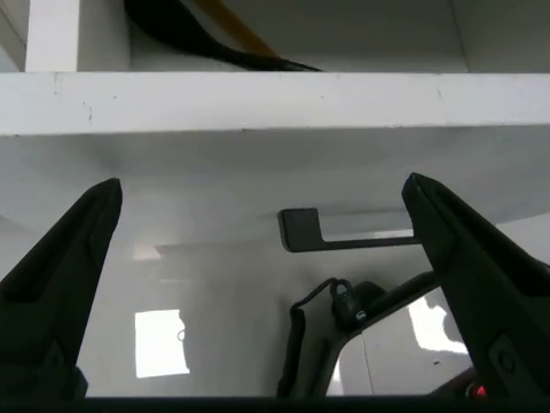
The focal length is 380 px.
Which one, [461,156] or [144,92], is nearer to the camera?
[144,92]

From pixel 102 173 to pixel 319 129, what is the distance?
71mm

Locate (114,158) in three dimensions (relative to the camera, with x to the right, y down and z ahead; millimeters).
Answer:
(-49, -14, 109)

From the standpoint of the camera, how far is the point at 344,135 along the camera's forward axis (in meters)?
0.11

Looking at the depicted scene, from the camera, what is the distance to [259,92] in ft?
0.35

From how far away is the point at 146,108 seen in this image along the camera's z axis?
0.332 feet

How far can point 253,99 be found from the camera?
0.11 metres

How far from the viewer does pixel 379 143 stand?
4.81 inches

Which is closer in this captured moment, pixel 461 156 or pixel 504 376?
pixel 504 376

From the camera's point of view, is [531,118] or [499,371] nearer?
[499,371]

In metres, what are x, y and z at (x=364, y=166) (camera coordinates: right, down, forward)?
(0.032, -0.014, 0.140)

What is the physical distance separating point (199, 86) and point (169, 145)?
1.9 cm

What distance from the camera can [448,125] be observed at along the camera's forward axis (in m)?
0.12

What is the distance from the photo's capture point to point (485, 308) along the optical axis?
0.09 meters

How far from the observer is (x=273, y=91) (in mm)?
109

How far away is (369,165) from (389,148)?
0.01 meters

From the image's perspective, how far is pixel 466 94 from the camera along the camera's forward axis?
12.3cm

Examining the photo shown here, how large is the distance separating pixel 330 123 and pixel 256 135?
0.84 inches

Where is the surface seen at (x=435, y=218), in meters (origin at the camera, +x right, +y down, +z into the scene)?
(0.044, 0.003, 0.108)

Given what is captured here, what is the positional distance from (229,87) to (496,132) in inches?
3.37
